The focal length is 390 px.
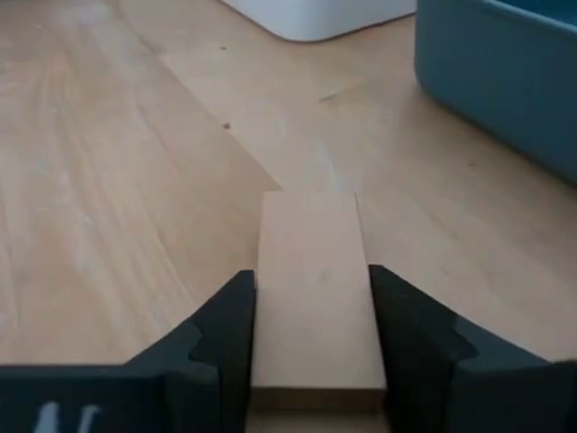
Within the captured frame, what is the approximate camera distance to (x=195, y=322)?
7.1 centimetres

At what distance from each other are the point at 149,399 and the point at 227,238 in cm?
7.8

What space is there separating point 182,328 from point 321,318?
2.9 centimetres

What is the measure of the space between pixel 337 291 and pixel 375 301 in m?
0.010

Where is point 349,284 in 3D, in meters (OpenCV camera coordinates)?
(0.014, 0.015, 0.089)

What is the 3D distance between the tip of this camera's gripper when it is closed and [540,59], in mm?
97

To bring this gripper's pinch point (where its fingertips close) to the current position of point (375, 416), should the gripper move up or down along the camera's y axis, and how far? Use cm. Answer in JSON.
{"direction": "down", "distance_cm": 2.0}

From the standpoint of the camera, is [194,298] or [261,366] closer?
[261,366]

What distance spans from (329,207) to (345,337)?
0.126 feet

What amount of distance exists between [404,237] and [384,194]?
0.058 ft

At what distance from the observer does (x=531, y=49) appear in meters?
0.120

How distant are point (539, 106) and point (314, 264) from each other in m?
0.092

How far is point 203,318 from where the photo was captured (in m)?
0.074

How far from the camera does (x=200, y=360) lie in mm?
58

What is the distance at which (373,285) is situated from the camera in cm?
9.4

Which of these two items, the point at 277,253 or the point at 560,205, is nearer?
the point at 277,253

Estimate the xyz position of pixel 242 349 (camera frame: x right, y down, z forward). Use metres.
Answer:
(-0.009, 0.026, 0.074)

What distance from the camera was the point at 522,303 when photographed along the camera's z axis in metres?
0.098

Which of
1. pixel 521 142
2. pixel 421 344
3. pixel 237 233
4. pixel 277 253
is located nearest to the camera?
pixel 421 344

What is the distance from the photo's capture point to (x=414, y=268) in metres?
0.106

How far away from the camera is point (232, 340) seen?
69 millimetres

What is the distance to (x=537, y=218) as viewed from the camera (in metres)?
0.118

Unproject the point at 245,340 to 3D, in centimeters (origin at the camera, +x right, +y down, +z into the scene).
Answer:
(-0.9, 2.5, 7.6)

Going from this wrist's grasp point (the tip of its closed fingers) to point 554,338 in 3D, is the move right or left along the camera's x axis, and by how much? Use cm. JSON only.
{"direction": "right", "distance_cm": 5.7}

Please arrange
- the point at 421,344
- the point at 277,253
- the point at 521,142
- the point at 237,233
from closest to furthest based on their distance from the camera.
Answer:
1. the point at 421,344
2. the point at 277,253
3. the point at 237,233
4. the point at 521,142

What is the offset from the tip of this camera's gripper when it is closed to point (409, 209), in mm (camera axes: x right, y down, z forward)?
(32, -21, 10)

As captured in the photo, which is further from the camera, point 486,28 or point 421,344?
point 486,28
